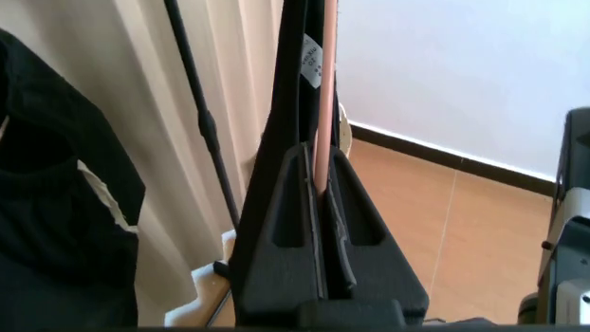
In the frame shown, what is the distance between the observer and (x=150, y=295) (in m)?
1.00

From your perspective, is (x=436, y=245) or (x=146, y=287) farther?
(x=436, y=245)

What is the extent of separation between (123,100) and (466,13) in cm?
118.3

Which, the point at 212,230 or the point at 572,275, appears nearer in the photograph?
the point at 572,275

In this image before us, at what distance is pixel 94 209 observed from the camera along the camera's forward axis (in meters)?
0.38

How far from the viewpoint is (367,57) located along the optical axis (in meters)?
1.46

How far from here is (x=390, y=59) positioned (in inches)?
55.45

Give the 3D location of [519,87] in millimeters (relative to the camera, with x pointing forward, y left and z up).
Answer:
(1201, -873, 305)

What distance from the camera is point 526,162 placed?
1.39 meters

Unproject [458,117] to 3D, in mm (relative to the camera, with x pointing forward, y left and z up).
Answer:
(1412, -747, 224)

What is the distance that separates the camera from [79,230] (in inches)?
13.73

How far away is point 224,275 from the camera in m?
1.24

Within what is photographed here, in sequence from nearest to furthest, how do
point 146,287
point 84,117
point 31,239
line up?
point 31,239, point 84,117, point 146,287

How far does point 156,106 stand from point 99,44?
0.600ft

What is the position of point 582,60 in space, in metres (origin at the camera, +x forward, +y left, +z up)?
(1.051, -0.975, 0.359)

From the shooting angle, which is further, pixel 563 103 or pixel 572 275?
pixel 563 103

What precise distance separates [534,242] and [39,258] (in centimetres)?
163.2

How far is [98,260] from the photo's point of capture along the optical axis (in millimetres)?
379

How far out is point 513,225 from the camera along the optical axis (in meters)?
1.37

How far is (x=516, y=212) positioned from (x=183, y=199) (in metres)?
1.44

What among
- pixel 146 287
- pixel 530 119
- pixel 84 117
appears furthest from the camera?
pixel 530 119

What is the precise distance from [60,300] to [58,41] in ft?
1.40

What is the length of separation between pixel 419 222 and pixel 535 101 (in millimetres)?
662
